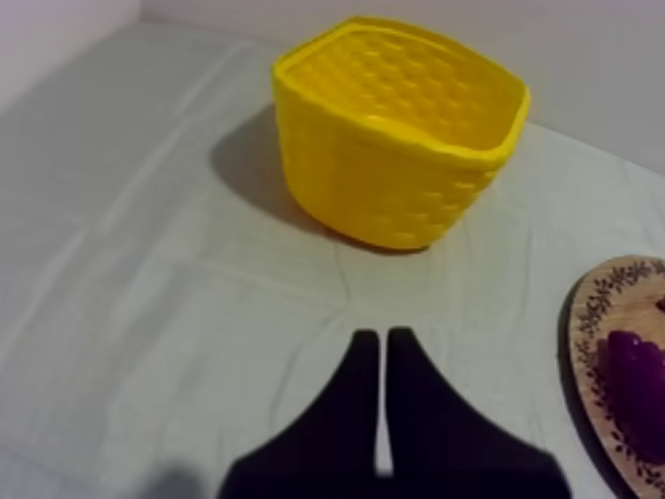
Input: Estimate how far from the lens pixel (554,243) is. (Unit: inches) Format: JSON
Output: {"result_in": 18.6}
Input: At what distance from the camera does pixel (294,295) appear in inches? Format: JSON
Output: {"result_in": 14.2}
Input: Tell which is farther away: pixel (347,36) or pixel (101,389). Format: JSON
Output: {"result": "pixel (347,36)"}
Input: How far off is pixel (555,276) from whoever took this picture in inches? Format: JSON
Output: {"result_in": 17.2}
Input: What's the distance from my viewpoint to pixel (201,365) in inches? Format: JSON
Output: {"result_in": 11.9}
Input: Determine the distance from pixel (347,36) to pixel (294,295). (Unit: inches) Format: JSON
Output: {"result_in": 10.3}
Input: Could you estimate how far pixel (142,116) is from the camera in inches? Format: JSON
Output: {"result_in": 19.5}
